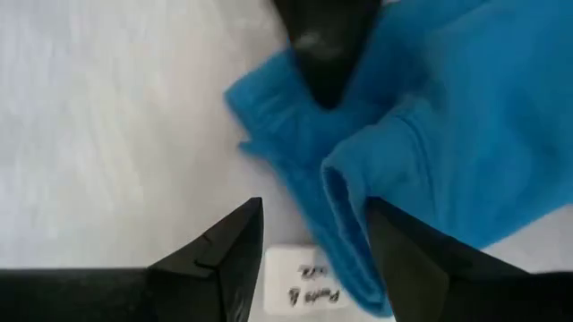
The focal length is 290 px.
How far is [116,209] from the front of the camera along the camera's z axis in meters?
0.153

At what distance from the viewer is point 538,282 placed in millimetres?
41

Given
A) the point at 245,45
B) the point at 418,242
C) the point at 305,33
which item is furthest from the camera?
the point at 245,45

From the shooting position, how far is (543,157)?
0.147m

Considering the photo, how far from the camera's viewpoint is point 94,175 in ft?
0.507

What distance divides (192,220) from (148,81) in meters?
0.083

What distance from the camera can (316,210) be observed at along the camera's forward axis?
14.0 centimetres

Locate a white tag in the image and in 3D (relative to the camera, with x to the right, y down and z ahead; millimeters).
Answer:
[308,282], at (11, 62, 149)

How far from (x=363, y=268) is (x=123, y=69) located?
6.50 inches

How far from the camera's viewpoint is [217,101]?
166 millimetres

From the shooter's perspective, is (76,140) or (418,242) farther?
(76,140)

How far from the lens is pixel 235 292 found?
0.223ft

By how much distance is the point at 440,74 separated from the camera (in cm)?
13.7

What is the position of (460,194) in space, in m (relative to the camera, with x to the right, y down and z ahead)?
(0.082, 0.015, 0.135)

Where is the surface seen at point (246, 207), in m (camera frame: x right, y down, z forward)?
(-0.013, 0.014, 0.094)

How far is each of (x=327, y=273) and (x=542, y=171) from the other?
122 millimetres

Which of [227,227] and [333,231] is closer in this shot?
[227,227]

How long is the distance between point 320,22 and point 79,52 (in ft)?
0.464
